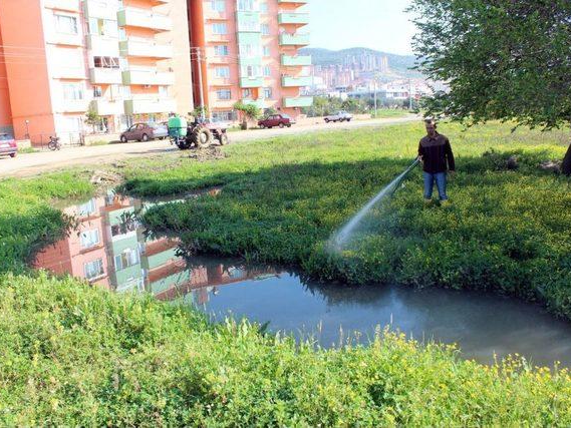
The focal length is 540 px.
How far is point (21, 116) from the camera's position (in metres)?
44.7

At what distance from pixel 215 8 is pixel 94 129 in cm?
2850

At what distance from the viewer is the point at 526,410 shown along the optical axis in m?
3.98

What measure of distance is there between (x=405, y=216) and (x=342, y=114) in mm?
55756

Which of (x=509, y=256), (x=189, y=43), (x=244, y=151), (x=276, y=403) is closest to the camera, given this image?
(x=276, y=403)

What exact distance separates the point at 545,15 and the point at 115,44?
47.0 m

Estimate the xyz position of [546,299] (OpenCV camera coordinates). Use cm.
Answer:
(344, 112, 721)

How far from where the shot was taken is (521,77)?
33.5ft

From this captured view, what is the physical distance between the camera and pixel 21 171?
76.9ft

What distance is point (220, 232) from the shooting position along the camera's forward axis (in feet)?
36.8

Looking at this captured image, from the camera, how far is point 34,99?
43875mm

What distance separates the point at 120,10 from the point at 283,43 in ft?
85.9

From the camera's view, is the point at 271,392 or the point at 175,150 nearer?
the point at 271,392

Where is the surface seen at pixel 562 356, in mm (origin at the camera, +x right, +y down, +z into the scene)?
(3060, 1575, 6039)

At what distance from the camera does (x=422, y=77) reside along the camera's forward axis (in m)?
17.3

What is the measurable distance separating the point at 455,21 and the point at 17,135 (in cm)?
4126

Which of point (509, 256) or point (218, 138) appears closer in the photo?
point (509, 256)

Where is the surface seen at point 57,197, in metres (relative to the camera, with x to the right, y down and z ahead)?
(-7.71, -0.54, 18.25)

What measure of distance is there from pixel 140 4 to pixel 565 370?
59.9 metres

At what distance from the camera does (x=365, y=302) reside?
26.3 ft

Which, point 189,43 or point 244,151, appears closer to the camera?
point 244,151

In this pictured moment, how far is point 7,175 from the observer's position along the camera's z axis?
21969 mm

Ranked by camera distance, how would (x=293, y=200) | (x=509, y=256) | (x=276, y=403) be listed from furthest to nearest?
(x=293, y=200)
(x=509, y=256)
(x=276, y=403)
